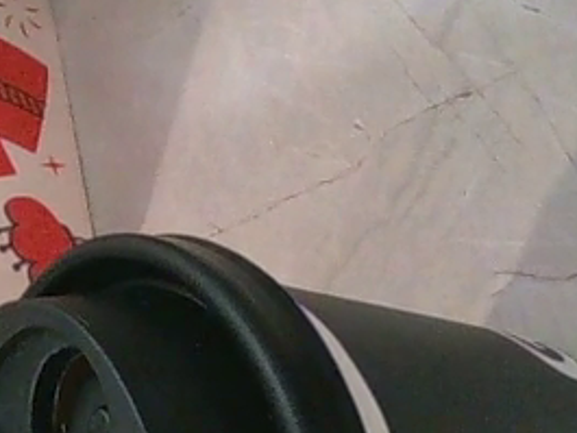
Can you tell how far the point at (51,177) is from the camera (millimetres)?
That's 328mm.

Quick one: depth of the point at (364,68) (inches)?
Looks like 9.4in.

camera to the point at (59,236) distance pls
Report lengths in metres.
Estimated at 0.317m.

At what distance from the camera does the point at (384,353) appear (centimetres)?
Somewhere near 11.2cm.

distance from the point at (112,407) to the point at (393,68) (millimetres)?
They're about 161mm apart.

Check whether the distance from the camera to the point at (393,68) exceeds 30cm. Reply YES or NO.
NO

